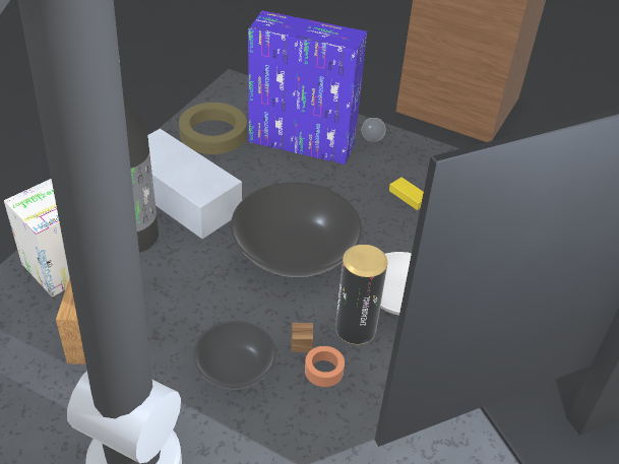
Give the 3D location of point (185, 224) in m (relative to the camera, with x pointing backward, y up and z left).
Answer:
(-1.159, 0.010, 0.179)

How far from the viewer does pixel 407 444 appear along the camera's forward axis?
92.2 cm

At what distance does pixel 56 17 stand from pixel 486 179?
310mm

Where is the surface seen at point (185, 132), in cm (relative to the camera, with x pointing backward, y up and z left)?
(-128.7, 16.0, 19.9)

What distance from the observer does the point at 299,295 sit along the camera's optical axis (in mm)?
1078

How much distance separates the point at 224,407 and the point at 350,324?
18.4 centimetres

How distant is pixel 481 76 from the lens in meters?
2.615

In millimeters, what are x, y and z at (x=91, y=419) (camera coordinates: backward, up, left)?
(-770, -181, 209)

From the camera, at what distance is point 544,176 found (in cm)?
60.8

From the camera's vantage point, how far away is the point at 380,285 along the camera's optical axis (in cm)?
95.5

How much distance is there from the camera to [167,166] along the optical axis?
1165mm

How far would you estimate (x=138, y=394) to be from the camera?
751 millimetres

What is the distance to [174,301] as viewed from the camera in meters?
1.060

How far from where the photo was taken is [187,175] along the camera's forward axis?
1.153 meters
